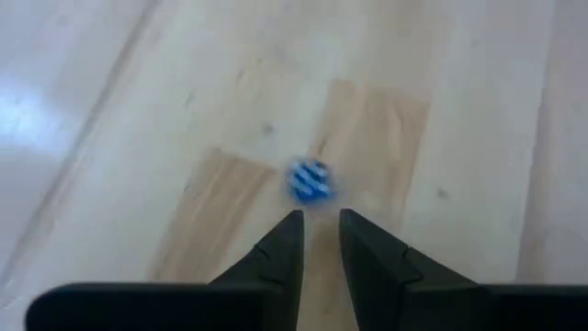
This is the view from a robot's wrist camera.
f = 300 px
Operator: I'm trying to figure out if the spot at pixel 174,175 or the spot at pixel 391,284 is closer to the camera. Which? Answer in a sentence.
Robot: The closer one is the spot at pixel 391,284.
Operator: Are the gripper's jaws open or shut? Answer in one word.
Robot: Open
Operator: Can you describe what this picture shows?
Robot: A small, blurry blue and white object sits on a pale wooden surface, just beyond the dark jaws of a gripper.
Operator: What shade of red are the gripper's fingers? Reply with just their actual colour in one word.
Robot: Black
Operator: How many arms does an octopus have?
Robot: An octopus has eight arms.
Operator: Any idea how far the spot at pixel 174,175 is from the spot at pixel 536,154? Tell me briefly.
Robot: approx 0.148 meters
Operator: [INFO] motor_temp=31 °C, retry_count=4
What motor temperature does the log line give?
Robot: The log line gives a motor temperature of 31 °C.
